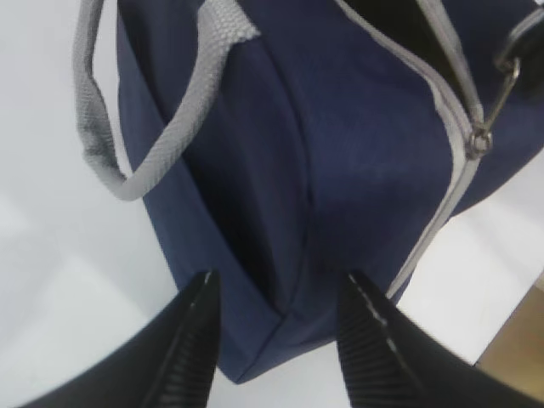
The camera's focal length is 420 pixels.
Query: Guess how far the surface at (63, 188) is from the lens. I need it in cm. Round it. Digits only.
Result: 32
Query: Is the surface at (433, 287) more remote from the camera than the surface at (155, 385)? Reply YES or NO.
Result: YES
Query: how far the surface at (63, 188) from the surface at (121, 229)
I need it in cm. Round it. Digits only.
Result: 6
